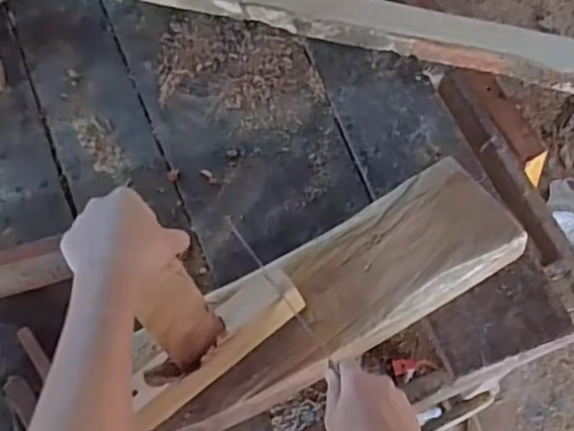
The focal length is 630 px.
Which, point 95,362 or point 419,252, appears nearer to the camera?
point 95,362

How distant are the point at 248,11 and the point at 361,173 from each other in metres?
0.300

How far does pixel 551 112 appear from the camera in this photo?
5.599ft

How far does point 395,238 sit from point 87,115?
0.462 meters

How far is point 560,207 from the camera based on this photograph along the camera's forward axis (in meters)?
1.517

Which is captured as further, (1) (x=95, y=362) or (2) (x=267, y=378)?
(2) (x=267, y=378)

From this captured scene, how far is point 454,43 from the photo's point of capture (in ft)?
2.918

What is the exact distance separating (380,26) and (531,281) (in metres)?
0.405

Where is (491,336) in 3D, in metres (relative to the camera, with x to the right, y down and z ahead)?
(0.233, 0.138, 0.694)

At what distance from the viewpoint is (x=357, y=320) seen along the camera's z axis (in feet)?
2.109

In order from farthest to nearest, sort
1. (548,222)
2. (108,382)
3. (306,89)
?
1. (306,89)
2. (548,222)
3. (108,382)

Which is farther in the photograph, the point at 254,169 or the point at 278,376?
the point at 254,169

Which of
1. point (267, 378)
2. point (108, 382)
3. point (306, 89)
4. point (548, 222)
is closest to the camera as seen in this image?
point (108, 382)

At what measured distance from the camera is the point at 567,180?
62.28 inches

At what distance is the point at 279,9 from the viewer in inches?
36.24

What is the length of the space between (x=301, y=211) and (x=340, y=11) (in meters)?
0.292

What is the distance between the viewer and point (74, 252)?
496mm

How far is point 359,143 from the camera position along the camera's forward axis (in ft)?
2.732

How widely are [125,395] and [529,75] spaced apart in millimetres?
724

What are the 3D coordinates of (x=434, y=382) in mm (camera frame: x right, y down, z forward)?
(170, 192, 698)

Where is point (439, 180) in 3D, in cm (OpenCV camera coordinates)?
(17.5, -3.8, 72.0)

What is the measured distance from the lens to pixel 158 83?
0.901 meters

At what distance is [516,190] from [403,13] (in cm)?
28.7
